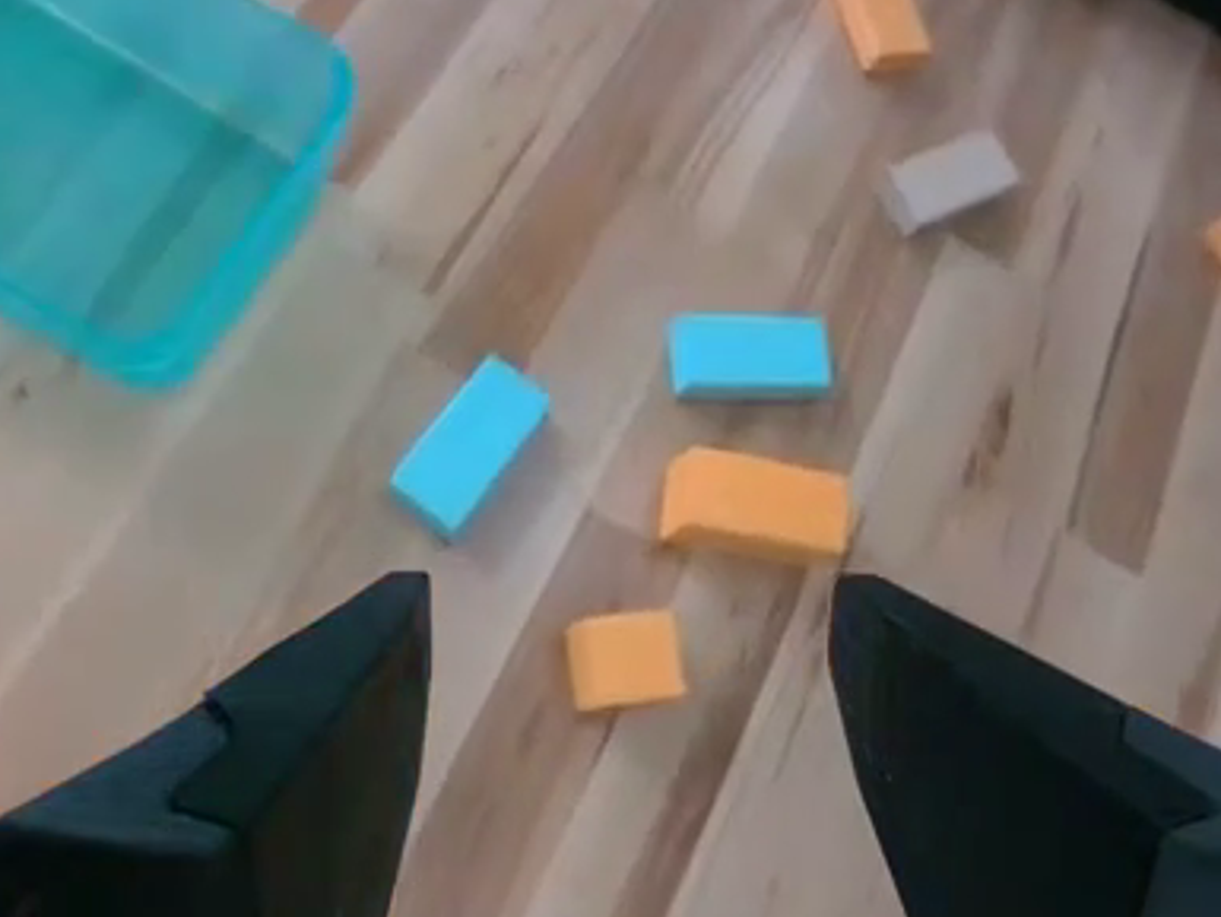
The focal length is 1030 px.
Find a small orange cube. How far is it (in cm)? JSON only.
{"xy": [623, 645], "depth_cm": 33.8}
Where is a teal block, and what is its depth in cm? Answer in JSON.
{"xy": [467, 448], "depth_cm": 36.0}
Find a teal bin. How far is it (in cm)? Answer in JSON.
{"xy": [23, 93], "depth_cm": 37.4}
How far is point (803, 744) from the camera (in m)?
0.37
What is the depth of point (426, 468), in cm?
35.5
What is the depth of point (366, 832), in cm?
7.9
